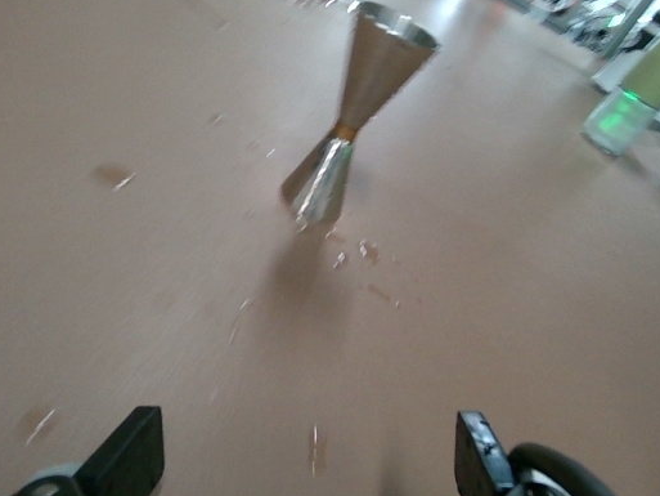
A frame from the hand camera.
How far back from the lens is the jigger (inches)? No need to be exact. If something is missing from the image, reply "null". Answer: 11 inches
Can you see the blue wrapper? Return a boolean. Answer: false
